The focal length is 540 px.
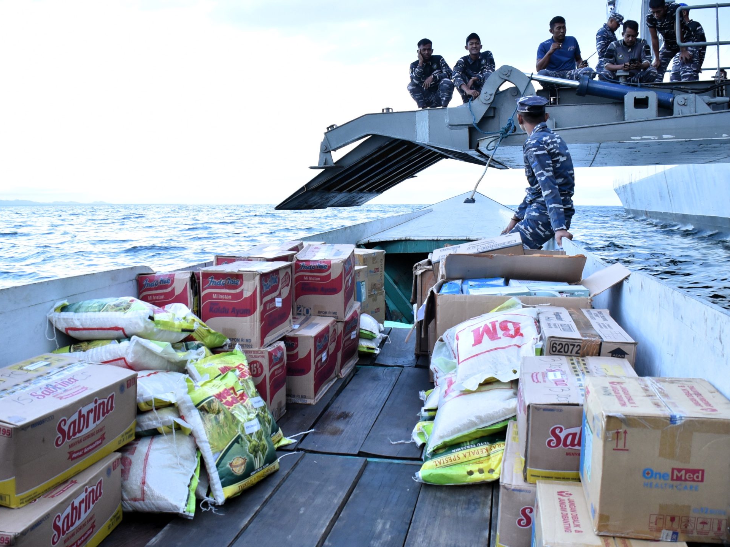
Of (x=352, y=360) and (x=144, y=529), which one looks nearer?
(x=144, y=529)

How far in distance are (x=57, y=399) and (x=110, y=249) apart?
55.9ft

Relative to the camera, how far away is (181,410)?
2.08 meters

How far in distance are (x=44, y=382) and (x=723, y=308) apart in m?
2.23

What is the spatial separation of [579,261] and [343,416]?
1.65 m

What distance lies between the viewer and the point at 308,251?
372 centimetres

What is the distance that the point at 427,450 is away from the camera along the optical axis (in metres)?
2.32

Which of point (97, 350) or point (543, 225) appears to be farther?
point (543, 225)

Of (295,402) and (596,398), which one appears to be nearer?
(596,398)

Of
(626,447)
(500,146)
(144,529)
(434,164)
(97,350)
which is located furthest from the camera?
(434,164)

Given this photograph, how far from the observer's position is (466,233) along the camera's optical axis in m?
7.03

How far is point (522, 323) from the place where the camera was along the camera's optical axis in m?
2.51

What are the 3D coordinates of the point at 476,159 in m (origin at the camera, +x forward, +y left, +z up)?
(7.39, -1.51, 1.55)

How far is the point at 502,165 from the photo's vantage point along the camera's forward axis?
23.4 ft

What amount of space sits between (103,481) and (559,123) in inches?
229

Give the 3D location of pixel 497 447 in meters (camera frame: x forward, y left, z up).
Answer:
(2.18, -0.53, -0.70)

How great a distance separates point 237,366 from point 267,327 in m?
0.40

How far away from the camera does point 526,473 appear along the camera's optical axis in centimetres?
174

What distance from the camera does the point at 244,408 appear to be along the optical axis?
2.28m

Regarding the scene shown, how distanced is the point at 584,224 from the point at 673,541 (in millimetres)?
28790

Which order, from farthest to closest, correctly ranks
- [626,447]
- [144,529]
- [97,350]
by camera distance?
[97,350]
[144,529]
[626,447]

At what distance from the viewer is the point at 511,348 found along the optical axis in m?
2.37

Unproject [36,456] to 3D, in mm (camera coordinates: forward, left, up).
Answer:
(1614, 995, -554)
